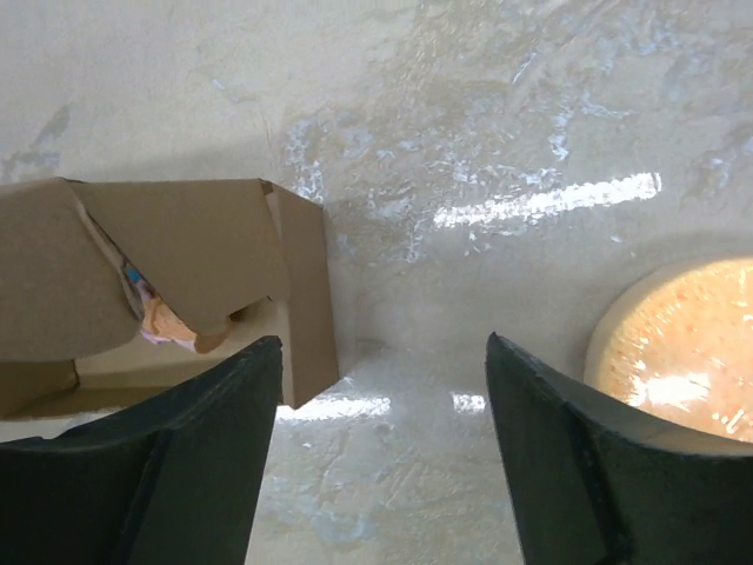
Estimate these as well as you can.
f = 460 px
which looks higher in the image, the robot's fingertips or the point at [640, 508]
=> The robot's fingertips
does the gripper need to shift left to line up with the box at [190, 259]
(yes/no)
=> Yes
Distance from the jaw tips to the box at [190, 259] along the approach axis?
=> 12 mm
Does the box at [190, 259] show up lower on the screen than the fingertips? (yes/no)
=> No
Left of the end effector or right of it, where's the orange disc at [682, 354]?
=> Right
